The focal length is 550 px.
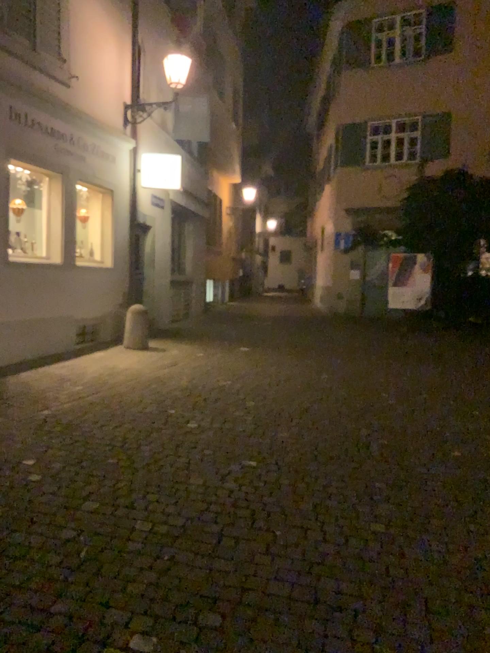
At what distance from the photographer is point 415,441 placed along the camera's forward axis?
4.82 meters

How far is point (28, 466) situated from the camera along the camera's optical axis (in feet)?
12.0

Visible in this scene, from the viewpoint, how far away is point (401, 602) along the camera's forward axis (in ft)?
8.30

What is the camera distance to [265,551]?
287cm

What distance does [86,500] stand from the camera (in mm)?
3277

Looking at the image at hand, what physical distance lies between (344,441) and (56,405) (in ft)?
8.46

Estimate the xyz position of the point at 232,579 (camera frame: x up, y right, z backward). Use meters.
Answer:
(-1.24, -0.06, -2.61)

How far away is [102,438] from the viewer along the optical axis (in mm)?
4270

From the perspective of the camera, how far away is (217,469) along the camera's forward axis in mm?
3871

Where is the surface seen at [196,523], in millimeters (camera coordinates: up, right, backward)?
(-1154, -269, -3105)

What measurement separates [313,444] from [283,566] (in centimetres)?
185

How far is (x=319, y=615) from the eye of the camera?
7.86 ft

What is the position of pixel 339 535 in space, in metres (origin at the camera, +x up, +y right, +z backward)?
(-1.22, 0.54, -3.08)

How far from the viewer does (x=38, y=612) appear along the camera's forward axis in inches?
89.8

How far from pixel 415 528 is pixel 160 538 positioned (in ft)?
4.89
